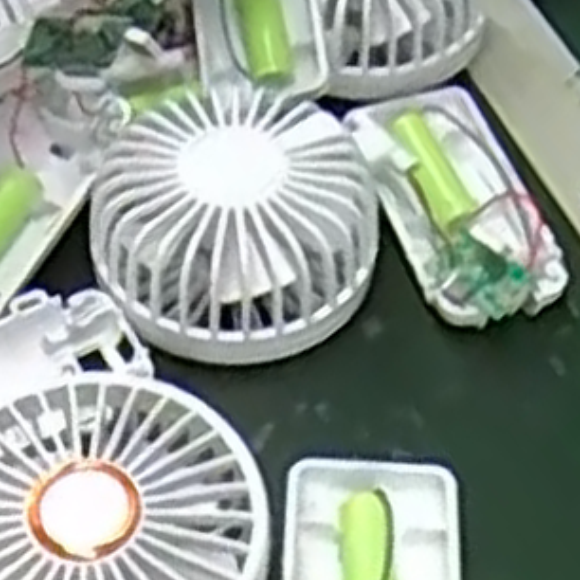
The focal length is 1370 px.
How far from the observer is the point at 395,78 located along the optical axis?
0.484 m

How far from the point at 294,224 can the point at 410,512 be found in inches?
3.51

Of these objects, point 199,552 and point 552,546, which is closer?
point 199,552

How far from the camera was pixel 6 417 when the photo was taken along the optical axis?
0.360 meters

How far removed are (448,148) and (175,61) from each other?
100 millimetres

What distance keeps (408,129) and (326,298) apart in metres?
0.089

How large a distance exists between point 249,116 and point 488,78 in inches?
4.84

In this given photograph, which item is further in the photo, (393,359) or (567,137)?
(567,137)

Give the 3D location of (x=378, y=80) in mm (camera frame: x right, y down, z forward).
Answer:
(31, -74, 482)

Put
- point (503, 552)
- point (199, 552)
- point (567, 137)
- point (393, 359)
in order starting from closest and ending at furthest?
point (199, 552)
point (503, 552)
point (393, 359)
point (567, 137)

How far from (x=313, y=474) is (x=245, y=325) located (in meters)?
0.050

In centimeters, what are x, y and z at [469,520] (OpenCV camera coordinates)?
(4.9, 6.3, 38.0)

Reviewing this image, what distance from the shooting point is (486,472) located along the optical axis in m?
0.397

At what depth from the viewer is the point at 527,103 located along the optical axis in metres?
0.502

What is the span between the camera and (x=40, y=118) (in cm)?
45.0

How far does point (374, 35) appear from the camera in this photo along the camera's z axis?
18.78 inches

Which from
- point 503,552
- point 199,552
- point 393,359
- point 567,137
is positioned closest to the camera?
point 199,552

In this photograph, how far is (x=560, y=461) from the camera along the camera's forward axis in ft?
1.321

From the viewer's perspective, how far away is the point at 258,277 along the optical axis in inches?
15.62

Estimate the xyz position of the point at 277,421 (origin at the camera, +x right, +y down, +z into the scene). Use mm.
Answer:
(-4, 38, 403)

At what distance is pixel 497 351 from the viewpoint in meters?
0.424
